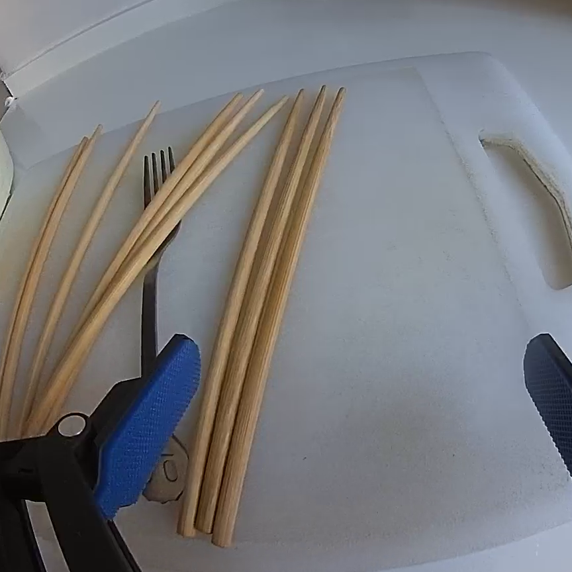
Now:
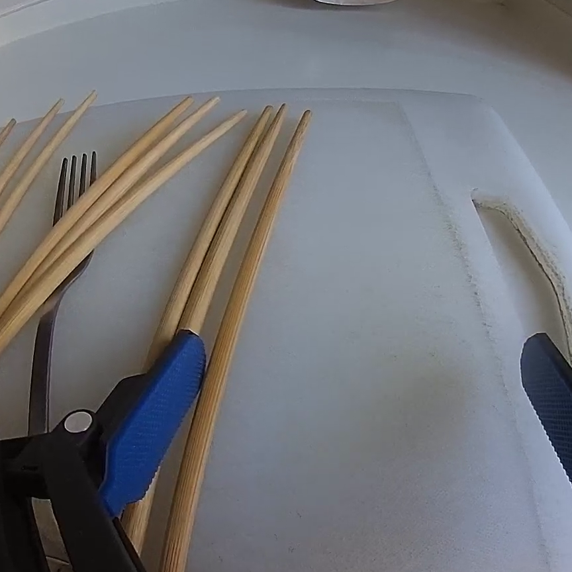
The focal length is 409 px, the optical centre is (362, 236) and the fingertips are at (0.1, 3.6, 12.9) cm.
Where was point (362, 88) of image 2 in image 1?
[384, 61]
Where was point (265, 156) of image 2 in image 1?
[312, 131]
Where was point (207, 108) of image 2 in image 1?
[255, 100]
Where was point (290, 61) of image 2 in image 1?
[320, 47]
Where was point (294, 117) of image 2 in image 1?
[332, 95]
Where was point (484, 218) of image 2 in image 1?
[492, 153]
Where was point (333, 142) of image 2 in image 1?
[365, 110]
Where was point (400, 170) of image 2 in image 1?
[418, 124]
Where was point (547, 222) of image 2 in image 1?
[546, 148]
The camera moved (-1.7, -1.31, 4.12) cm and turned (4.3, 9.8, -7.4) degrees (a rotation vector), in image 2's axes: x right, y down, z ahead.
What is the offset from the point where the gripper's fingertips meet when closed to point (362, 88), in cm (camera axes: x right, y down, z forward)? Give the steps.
Same point in image 1: (384, 61)
Lens distortion: too large to triangulate
Estimated depth ≈ 24.6 cm
Right of the camera ≈ 0.0 cm
Down from the camera ≈ -9.3 cm
From the fingertips = (right, down, depth) - fingertips = (0.0, -9.3, 24.6) - (0.1, 3.6, 12.9) = (-0.1, -12.9, 11.7) cm
Would closing now pinch that exact spot? no
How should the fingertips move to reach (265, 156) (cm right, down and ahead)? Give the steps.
Same point in image 1: (312, 131)
Lens distortion: too large to triangulate
Estimated depth ≈ 17.4 cm
Right of the camera ≈ -4.3 cm
Down from the camera ≈ -3.5 cm
From the fingertips = (right, down, depth) - fingertips = (-4.3, -3.5, 17.4) - (0.1, 3.6, 12.9) = (-4.4, -7.1, 4.5) cm
Would closing now pinch that exact spot? no
